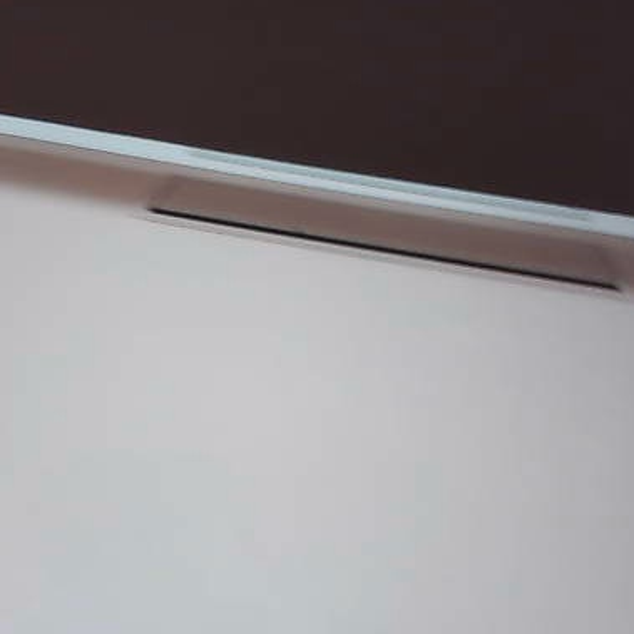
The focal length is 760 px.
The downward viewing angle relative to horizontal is 27°.
